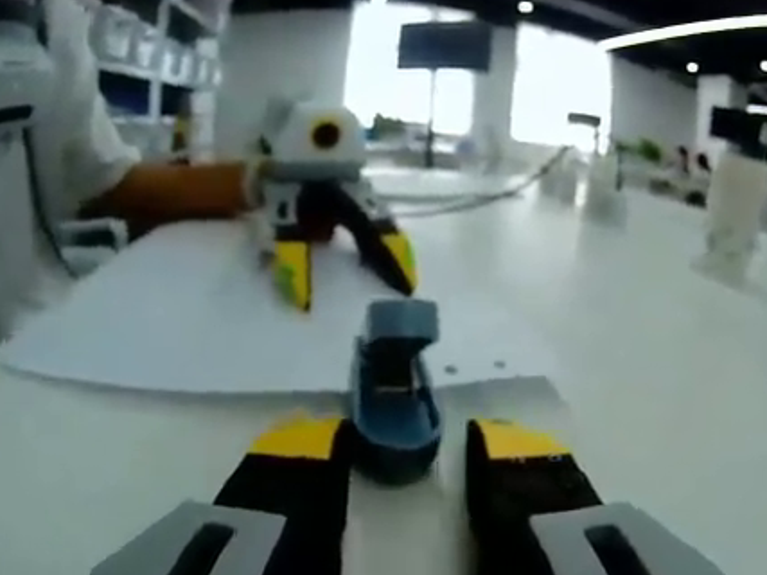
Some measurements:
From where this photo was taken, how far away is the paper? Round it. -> That's 19 cm.
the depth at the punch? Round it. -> Somewhere near 12 cm.
